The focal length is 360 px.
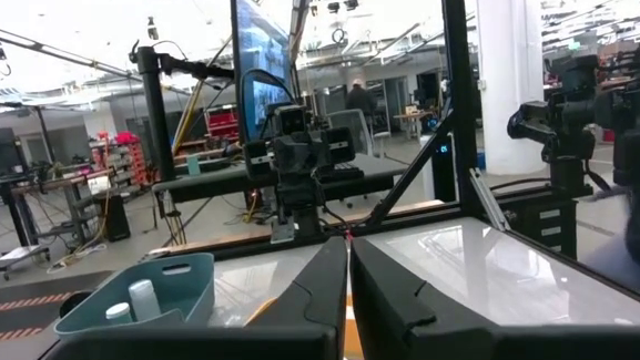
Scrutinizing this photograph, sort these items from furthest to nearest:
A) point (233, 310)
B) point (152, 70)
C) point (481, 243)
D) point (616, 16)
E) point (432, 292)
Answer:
point (616, 16) > point (152, 70) > point (481, 243) > point (233, 310) > point (432, 292)

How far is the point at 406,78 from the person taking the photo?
158.85 inches

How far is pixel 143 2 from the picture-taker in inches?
141.98

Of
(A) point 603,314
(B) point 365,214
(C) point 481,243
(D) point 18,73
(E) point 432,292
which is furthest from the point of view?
(D) point 18,73

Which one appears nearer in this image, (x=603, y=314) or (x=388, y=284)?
(x=388, y=284)

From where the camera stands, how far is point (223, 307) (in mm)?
450

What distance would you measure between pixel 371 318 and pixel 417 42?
427.1 centimetres

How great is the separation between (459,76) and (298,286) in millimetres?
739

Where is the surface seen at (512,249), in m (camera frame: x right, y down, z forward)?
(0.266, 0.097, 0.493)

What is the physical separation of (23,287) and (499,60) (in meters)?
4.286

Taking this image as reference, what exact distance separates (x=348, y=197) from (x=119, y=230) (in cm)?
325.8

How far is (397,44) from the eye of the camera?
3.951m

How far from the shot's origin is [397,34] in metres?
3.909

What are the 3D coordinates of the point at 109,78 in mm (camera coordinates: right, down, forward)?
(-2251, -1088, 3808)

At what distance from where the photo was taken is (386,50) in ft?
13.036

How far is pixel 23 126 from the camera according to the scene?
379.0cm

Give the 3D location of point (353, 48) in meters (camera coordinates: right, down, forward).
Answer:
(0.362, -1.443, 3.971)

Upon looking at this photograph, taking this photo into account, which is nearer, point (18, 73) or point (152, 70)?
point (152, 70)

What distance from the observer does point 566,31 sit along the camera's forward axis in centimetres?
323.5

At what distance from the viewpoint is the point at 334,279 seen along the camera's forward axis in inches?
2.95

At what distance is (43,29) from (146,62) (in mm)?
3730

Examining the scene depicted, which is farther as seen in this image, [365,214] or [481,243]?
[365,214]

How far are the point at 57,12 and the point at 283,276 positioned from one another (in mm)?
4350
